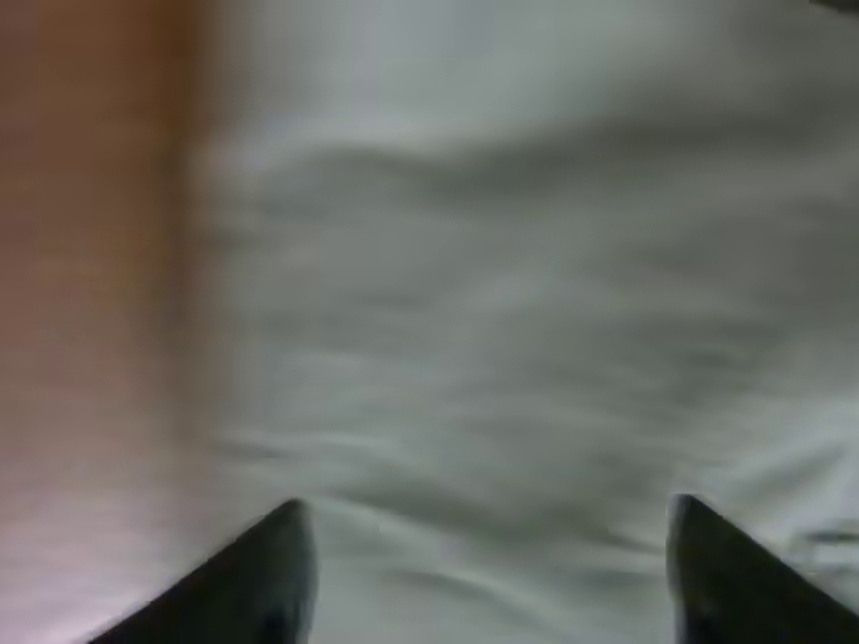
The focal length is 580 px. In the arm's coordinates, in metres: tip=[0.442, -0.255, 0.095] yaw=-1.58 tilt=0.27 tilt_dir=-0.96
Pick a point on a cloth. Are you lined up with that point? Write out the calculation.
Cloth: at (602, 269)
Going straight down, the gripper lands at: (424, 332)
Offset right in the picture ~ 0.062 m
Offset up in the picture ~ 0.020 m
Picture right, in the arm's axes = (cos(yaw), sin(yaw)) = (cos(-1.58), sin(-1.58)) = (-0.009, -1.000)
Picture up, in the arm's axes = (-sin(yaw), cos(yaw)) = (1.000, -0.009)
Move = offset right * picture right + offset up * picture up = 0.062 * (-0.009, -1.000) + 0.020 * (1.000, -0.009) = (0.019, -0.062) m
Goal = tip + move = (0.442, -0.255) + (0.019, -0.062) = (0.461, -0.317) m
Distance to move = sqrt(0.019**2 + (-0.062)**2) = 0.065 m
Lined up (within 0.02 m)? 0.065 >= 0.02, so no
